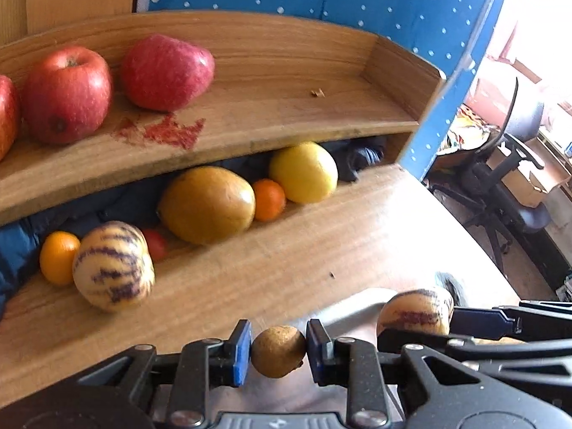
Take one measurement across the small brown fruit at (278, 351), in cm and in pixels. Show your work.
Physical size ≈ 2.5 cm
Edges: (278, 325), (278, 378)
Size in the image = 378 - 325 = 53 px
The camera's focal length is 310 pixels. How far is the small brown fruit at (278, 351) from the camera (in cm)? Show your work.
Depth = focal length * physical size / size in the image = 310 * 2.5 / 53 = 14.6 cm
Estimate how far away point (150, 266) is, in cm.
17.7
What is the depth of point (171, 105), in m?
0.20
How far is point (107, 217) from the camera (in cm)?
19.8
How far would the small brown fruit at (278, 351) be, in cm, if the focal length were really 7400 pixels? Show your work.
Depth = focal length * physical size / size in the image = 7400 * 2.5 / 53 = 349.1 cm
